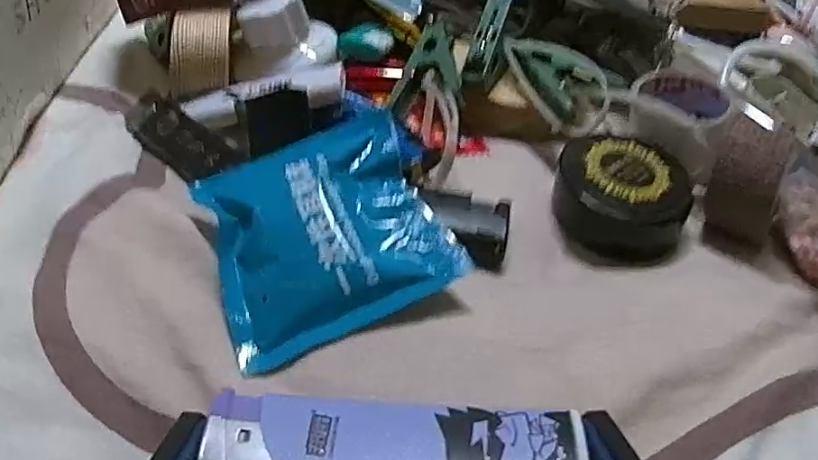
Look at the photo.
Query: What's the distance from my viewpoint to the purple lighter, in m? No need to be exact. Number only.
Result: 0.10
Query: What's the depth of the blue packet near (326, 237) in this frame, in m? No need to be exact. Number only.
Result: 0.15
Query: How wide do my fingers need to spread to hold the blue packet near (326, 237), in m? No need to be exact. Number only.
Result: 0.06
